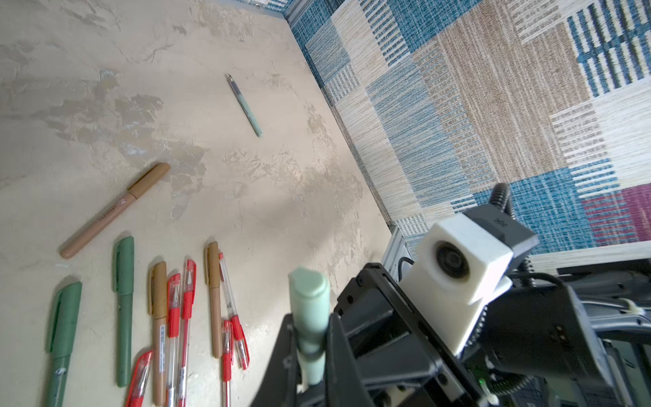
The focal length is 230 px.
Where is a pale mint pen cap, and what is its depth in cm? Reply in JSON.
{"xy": [308, 283], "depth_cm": 7.3}
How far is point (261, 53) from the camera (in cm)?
54.5
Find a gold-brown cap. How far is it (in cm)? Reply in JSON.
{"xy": [157, 173], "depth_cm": 29.8}
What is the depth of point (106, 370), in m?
0.226
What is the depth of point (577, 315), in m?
0.147
